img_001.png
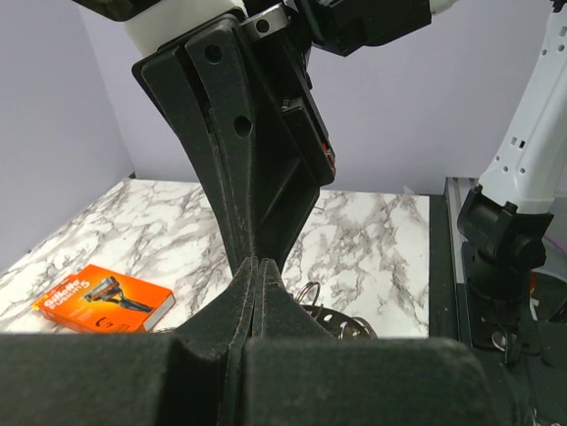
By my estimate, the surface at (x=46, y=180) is 74cm from the camera.
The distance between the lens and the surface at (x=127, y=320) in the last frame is 51cm.
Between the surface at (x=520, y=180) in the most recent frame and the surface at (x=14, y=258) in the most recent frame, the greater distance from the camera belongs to the surface at (x=14, y=258) in the most recent frame.
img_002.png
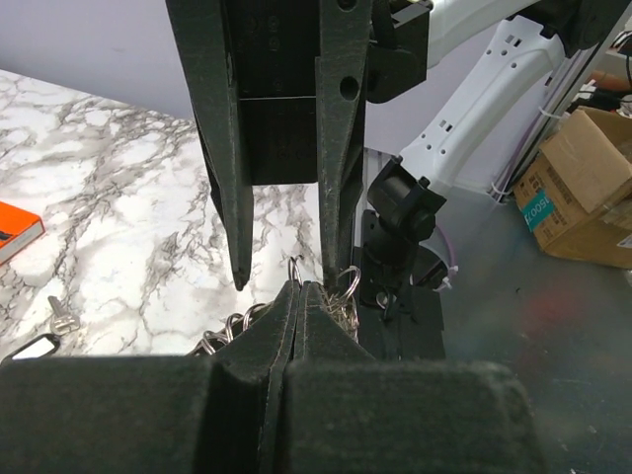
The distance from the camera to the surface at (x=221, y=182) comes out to 15cm.
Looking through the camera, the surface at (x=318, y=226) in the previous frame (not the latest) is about 69cm away.
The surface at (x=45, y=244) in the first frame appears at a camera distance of 73cm.
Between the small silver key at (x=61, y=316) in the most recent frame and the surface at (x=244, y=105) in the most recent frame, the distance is 35cm.
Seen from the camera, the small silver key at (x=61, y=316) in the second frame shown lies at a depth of 39cm.
